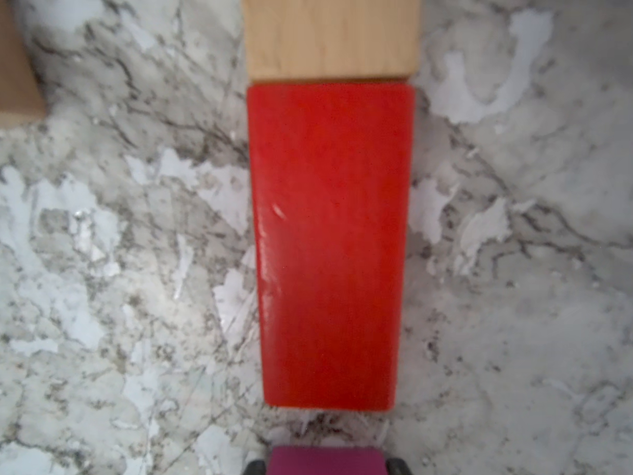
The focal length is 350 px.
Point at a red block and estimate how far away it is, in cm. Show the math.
Position in the image: (330, 133)
Endpoints: (331, 83), (331, 409)
Apparent size = 409 - 83 = 326 px
Physical size ≈ 5.9 cm
Distance from the camera = focal length × physical size / apparent size = 350 × 5.9 / 326 = 6.3 cm
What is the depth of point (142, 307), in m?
0.087
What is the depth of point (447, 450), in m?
0.097
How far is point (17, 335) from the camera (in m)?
0.091
